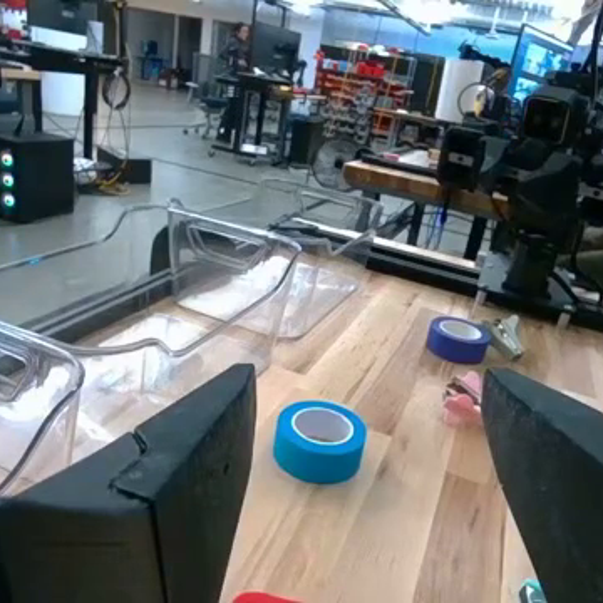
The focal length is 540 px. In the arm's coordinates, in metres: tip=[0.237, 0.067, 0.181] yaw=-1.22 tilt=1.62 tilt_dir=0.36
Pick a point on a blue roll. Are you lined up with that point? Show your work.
Blue roll: at (320, 439)
Where the gripper would land, going straight down: below the image
Offset right in the image ≈ 0.012 m
Offset up in the image ≈ 0.224 m
Image right, in the arm's axes = (cos(yaw), sin(yaw)) = (cos(-1.22), sin(-1.22)) = (0.344, -0.939)
Image up, in the arm's axes = (-sin(yaw), cos(yaw)) = (0.939, 0.344)
Move = offset right × image right + offset up × image up = 0.012 × (0.344, -0.939) + 0.224 × (0.939, 0.344) = (0.214, 0.066) m
Target = tip + move = (0.237, 0.067) + (0.214, 0.066) = (0.451, 0.133) m
Length of the move = √(0.214² + 0.066²) = 0.224 m
Lined up (within 0.02 m)? 0.224 ≥ 0.02, so no
